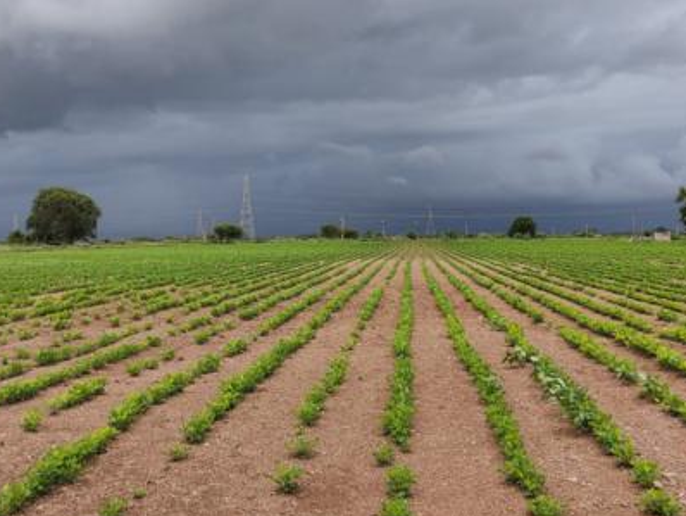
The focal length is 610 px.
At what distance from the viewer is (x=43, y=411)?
498 inches

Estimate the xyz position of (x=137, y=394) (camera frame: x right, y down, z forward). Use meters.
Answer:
(-4.35, 2.86, 13.42)

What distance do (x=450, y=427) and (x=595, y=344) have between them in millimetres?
8587

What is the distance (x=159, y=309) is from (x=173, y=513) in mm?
20866

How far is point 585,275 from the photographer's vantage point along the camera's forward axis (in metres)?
44.2

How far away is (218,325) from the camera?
2363 centimetres

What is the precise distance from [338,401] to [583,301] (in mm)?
19324

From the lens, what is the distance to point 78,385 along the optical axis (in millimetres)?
13852

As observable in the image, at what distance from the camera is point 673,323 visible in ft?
73.1

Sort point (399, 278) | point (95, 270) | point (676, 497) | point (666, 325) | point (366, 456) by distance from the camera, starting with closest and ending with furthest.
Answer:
point (676, 497), point (366, 456), point (666, 325), point (399, 278), point (95, 270)

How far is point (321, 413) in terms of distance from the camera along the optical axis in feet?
41.2

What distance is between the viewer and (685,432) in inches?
426

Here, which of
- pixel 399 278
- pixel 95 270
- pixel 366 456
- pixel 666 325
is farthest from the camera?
pixel 95 270

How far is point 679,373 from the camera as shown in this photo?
14.9 meters

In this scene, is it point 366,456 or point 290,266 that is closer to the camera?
point 366,456

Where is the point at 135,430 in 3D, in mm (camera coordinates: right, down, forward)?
(-3759, 3111, 11565)

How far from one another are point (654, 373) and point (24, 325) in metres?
21.7

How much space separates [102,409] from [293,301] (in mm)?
19095

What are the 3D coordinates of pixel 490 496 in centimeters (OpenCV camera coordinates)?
(206, 328, 868)

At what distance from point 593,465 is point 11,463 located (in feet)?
29.6

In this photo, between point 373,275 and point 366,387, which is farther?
point 373,275

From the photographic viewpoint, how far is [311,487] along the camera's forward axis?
919 centimetres

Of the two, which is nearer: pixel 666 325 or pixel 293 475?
pixel 293 475
